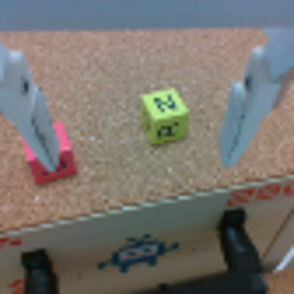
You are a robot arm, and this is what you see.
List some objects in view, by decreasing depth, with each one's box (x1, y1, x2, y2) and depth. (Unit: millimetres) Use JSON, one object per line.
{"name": "yellow-green cube", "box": [140, 88, 189, 144], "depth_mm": 332}
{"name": "red cube", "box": [24, 122, 77, 186], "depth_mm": 316}

